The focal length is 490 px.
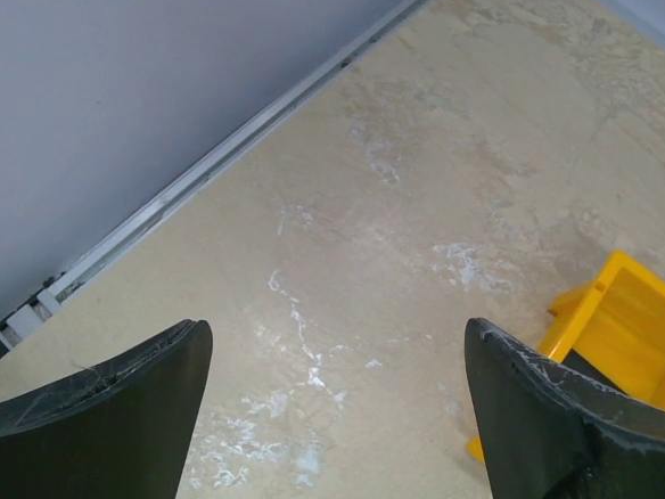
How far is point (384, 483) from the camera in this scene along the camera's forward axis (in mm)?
369

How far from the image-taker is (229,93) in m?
0.46

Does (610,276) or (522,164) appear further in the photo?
(522,164)

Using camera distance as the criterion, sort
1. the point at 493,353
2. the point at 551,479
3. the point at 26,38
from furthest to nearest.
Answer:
the point at 26,38 > the point at 493,353 > the point at 551,479

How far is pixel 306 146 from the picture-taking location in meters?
0.46

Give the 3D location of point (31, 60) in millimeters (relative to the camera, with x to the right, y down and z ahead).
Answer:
(-177, -111, 297)

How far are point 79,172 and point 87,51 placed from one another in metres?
0.10

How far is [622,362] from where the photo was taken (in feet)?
1.29

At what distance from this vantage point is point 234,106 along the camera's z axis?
0.47m

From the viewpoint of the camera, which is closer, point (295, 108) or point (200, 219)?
point (200, 219)

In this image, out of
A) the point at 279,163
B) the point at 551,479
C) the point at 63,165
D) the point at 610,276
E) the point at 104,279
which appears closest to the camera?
the point at 551,479

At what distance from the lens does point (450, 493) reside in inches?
14.42

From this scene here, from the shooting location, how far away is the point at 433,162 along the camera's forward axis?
45.7 centimetres

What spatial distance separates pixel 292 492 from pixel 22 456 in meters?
0.34

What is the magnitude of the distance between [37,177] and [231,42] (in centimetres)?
18.2

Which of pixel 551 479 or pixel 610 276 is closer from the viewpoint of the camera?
pixel 551 479

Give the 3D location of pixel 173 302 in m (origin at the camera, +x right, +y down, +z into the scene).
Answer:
(-0.131, 0.044, 0.414)

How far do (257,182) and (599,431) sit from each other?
0.41m

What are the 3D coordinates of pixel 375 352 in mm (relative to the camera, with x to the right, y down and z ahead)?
(35, 84, 400)

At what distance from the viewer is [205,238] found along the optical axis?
43.2cm

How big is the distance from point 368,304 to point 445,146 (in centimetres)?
17.2

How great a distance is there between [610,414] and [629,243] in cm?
42.6

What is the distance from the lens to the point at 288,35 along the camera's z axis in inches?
18.03
